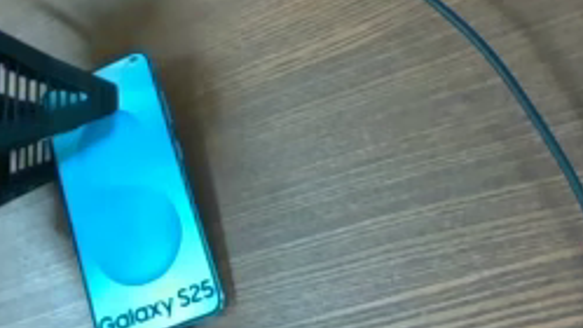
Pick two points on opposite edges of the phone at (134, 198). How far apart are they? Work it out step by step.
True span ≈ 6.3 cm
Edge pixels: (71, 217), (185, 183)
Apparent span = √((185 − 71)² + (217 − 183)²) = 119 px
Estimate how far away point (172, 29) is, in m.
0.432
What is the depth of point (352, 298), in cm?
33.4
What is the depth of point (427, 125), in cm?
33.9
